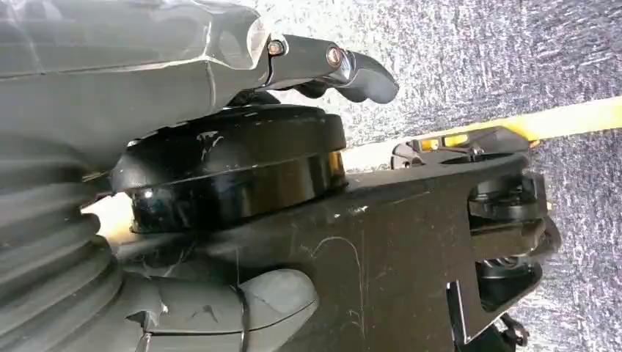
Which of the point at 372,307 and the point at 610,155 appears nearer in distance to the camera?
the point at 372,307

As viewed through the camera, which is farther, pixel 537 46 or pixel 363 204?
pixel 537 46

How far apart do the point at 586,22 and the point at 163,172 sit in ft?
1.708

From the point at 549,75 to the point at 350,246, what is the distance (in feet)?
1.539

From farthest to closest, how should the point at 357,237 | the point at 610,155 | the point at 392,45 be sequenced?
the point at 392,45
the point at 610,155
the point at 357,237

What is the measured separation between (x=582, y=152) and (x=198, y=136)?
494 millimetres

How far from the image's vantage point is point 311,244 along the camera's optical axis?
3.66 inches

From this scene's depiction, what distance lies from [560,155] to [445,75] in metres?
0.193

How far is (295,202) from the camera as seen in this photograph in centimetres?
9.5

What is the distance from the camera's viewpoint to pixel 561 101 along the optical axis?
415 mm

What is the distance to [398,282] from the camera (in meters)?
0.107

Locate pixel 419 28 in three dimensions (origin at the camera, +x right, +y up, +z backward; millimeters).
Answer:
(176, 240, -508)

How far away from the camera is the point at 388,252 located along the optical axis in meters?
0.105

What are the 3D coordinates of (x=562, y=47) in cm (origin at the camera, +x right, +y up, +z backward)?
(32.4, 16.8, -40.5)

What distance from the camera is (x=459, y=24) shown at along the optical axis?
473 millimetres

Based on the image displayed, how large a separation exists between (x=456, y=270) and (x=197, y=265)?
9.3cm

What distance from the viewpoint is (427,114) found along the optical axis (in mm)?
523

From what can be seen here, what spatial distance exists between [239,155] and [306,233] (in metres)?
0.029

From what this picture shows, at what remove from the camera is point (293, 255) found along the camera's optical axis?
0.091 metres

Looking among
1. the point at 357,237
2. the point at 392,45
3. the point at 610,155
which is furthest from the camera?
the point at 392,45

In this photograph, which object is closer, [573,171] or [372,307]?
[372,307]

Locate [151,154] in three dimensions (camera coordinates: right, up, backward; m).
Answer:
(-0.043, 0.007, -0.087)

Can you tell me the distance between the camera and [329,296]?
9.6 cm
